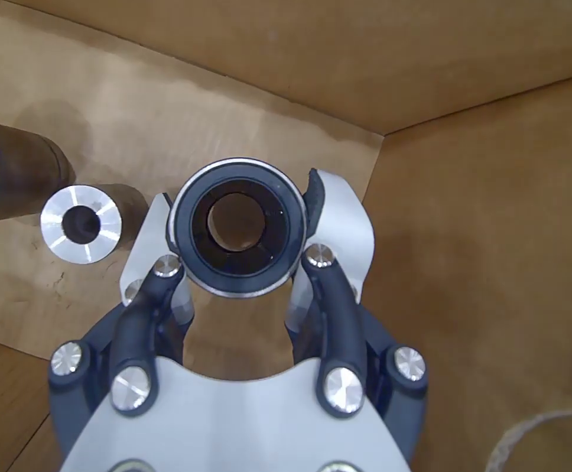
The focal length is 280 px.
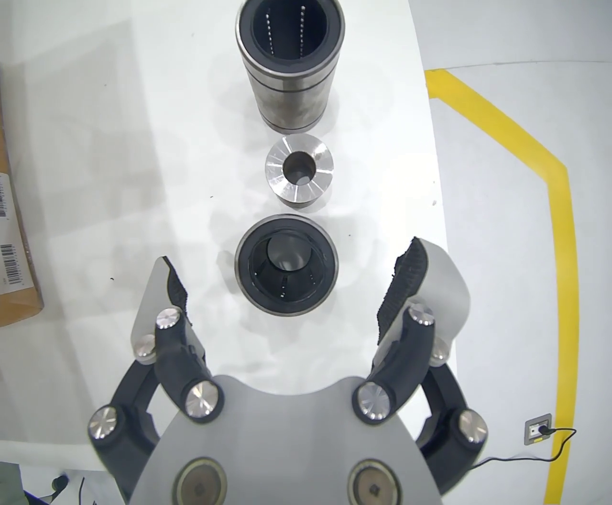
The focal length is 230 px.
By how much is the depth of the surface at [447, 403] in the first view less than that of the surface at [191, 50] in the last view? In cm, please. 6.3 cm.
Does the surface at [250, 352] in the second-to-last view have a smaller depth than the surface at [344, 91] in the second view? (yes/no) No.
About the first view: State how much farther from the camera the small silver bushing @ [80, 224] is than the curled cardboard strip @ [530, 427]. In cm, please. 4.6 cm.
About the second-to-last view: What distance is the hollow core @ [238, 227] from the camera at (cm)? 18.5 cm.
